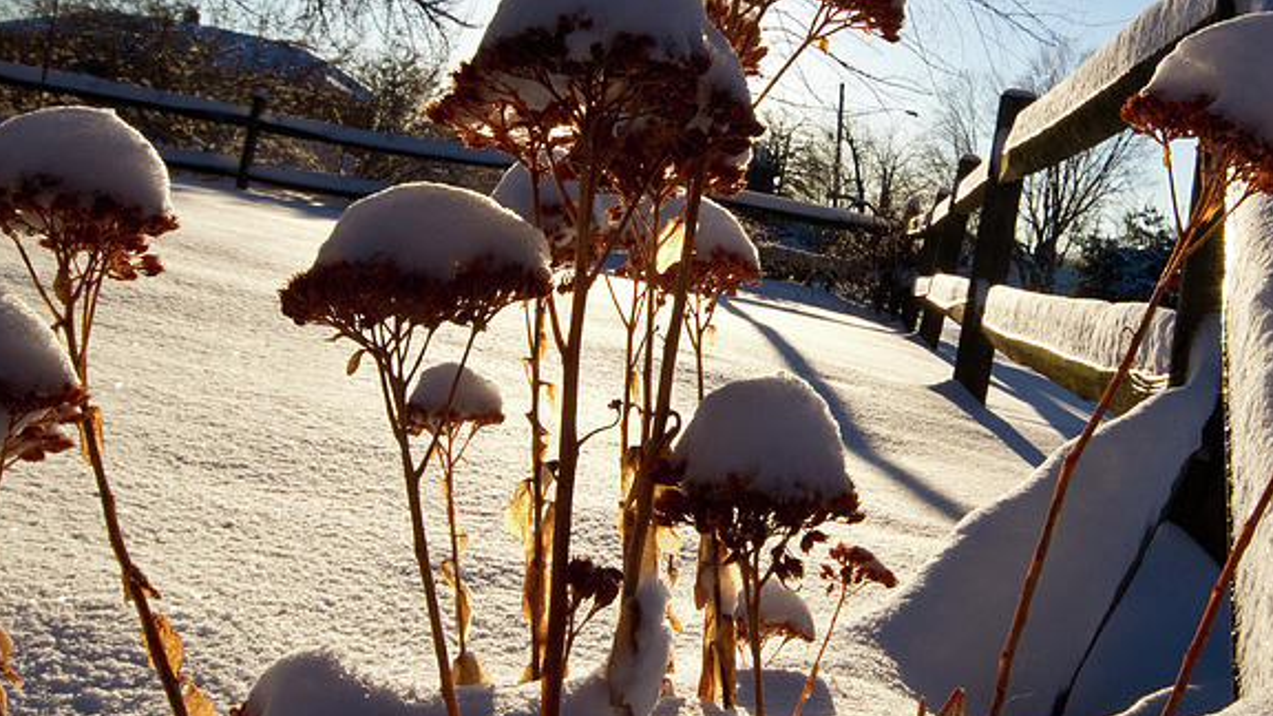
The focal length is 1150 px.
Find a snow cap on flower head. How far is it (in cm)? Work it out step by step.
Pixel: (600, 65)
Opposite edges: (454, 74), (732, 60)
Apparent size = √((732 − 454)² + (74 − 60)²) = 278 px
Actual size ≈ 13.2 cm
Depth = focal length × actual size ÷ apparent size = 1150 × 13.2 ÷ 278 = 54.6 cm
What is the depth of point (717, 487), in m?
0.57
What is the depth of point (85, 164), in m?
0.64
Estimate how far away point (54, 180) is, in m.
0.63
